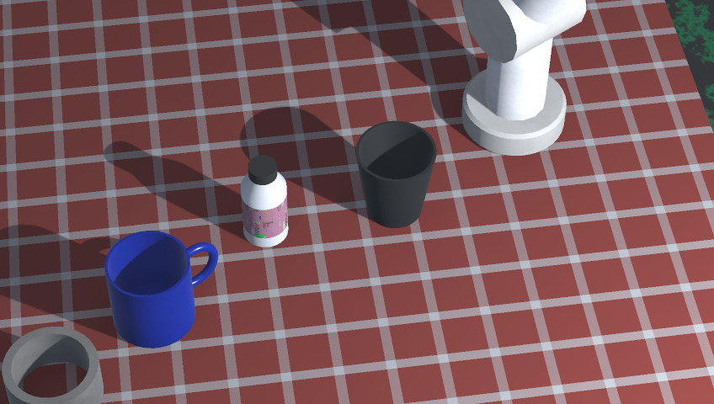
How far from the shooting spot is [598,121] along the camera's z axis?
80.05 inches

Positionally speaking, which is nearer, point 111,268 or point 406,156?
point 111,268

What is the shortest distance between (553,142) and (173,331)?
48.8 centimetres

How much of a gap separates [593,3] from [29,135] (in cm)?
68.4

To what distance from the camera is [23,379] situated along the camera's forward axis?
1.804 m

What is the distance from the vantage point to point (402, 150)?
1930 mm

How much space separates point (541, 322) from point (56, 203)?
0.540 m

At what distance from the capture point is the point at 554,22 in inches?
73.75

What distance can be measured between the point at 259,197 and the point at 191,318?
0.143 metres

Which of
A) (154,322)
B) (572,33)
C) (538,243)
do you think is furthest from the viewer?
(572,33)

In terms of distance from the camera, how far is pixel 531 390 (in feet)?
5.900

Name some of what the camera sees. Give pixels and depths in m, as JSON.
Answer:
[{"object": "mug", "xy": [152, 274], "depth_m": 1.869}]

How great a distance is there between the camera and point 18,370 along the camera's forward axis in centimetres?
178.3

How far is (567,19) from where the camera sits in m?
1.883

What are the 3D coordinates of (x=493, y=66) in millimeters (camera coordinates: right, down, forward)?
(148, -147, 1944)

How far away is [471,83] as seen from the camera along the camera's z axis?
2022 mm

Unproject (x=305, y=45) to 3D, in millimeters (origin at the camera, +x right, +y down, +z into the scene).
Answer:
(-61, -184, 2110)

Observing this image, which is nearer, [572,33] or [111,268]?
[111,268]
